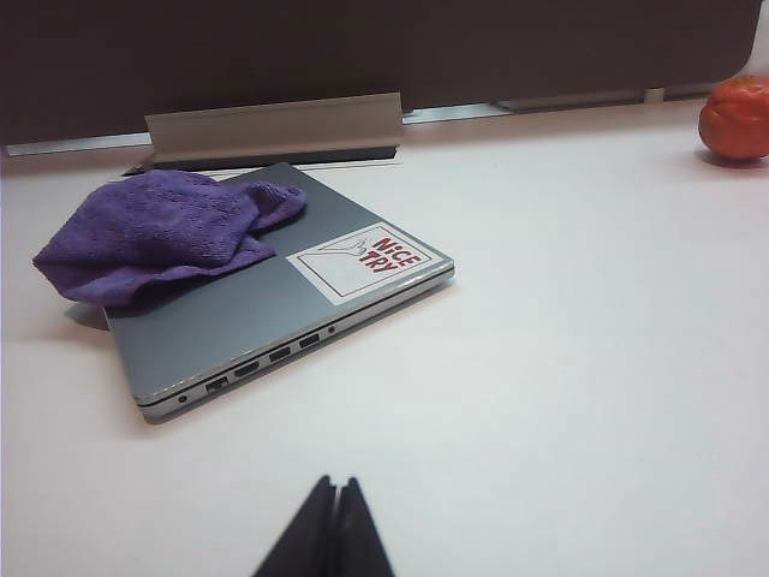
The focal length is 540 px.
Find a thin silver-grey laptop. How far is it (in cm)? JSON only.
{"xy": [345, 265], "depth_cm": 41.5}
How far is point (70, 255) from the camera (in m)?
0.406
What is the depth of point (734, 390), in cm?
28.9
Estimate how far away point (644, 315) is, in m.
0.351
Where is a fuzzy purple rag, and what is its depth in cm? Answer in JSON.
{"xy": [153, 227], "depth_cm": 41.8}
